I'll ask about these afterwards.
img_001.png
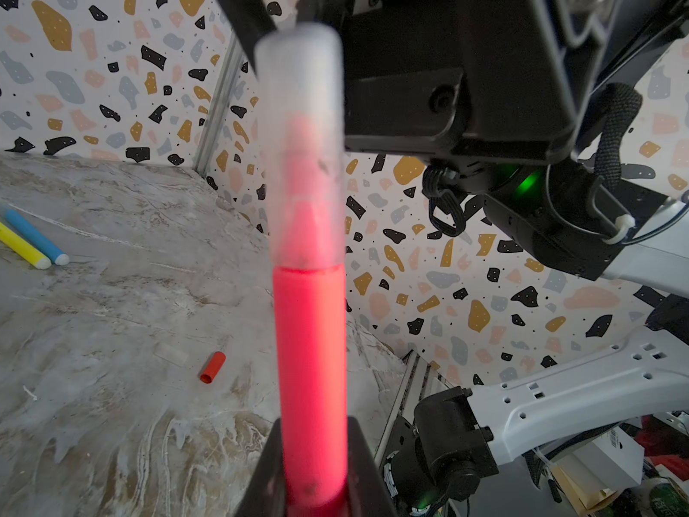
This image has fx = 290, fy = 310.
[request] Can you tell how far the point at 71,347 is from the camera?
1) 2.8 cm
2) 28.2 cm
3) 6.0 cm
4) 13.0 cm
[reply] 2
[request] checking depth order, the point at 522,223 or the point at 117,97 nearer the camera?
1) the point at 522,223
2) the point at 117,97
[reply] 1
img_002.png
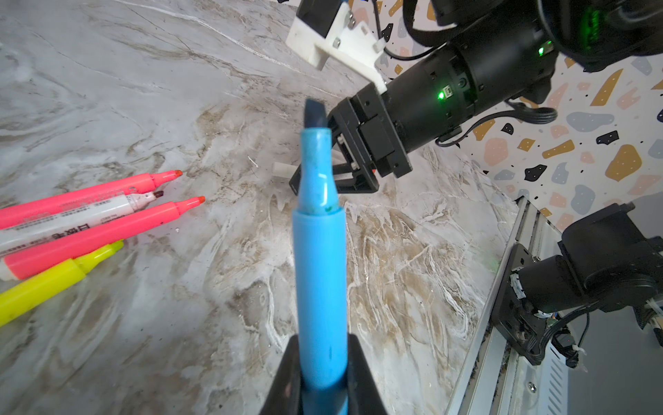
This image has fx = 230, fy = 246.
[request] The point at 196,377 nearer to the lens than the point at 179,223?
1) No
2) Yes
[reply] 2
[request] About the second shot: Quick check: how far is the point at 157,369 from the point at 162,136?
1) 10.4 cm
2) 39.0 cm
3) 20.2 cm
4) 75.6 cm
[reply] 3
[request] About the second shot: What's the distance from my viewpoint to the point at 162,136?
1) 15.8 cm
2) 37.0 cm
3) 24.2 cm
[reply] 3
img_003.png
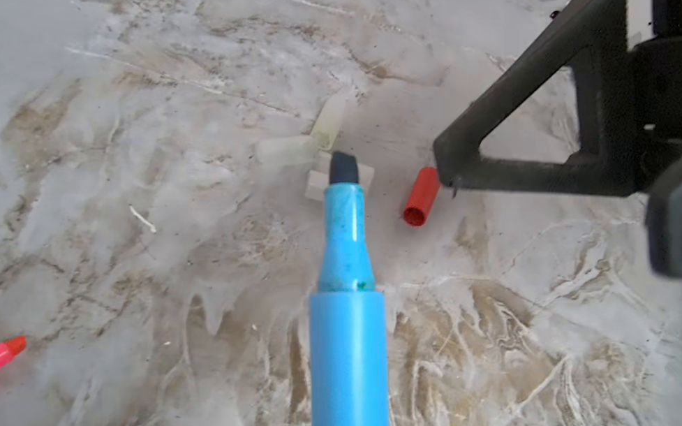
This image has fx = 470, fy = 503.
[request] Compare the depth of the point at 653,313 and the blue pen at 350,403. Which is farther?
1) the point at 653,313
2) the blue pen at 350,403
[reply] 1
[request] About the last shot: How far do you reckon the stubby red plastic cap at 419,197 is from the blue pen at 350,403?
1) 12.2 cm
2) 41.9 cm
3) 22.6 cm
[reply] 3
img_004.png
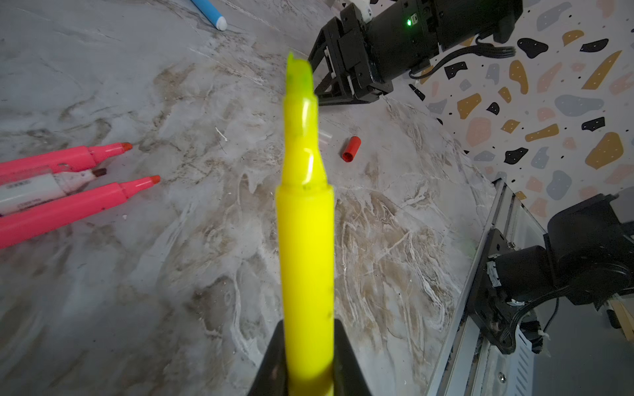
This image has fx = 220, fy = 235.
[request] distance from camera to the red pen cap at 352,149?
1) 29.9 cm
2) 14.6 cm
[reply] 1
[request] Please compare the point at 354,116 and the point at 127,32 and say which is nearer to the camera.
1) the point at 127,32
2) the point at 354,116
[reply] 1
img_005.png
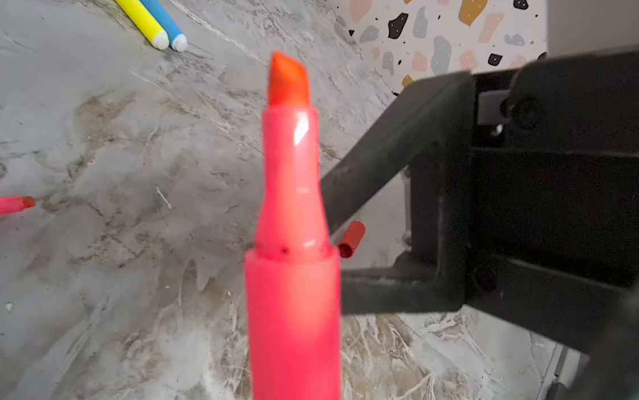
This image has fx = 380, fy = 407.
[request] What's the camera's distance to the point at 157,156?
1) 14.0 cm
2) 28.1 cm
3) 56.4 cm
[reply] 2
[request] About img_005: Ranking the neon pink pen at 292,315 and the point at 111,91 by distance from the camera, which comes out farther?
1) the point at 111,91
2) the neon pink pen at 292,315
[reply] 1
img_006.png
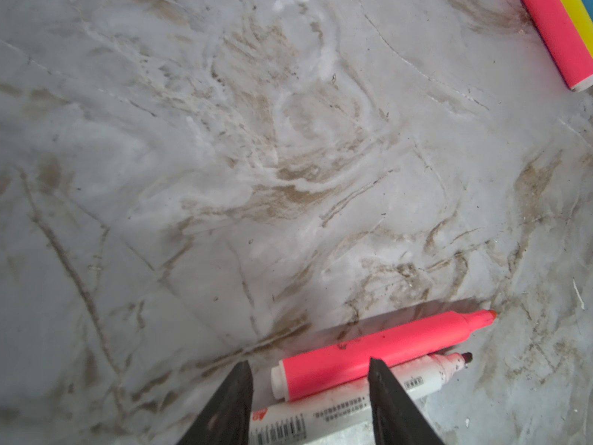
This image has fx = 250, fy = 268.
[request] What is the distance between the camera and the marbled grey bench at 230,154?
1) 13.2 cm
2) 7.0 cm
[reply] 1
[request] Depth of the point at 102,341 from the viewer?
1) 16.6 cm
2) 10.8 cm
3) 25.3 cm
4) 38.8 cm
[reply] 2
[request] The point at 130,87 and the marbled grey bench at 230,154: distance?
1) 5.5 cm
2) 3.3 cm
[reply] 1
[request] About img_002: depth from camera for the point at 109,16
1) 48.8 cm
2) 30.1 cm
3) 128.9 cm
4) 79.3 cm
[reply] 2
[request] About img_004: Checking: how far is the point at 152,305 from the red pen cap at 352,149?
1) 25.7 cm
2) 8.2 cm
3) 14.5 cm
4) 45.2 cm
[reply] 1
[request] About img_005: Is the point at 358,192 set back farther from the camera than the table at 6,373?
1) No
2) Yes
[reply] 1
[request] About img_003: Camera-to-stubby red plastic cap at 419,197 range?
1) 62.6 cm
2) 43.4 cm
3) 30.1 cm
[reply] 3
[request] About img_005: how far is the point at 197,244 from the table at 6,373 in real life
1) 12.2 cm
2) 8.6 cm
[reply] 1
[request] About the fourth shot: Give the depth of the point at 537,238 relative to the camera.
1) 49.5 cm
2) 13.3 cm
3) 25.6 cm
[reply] 1
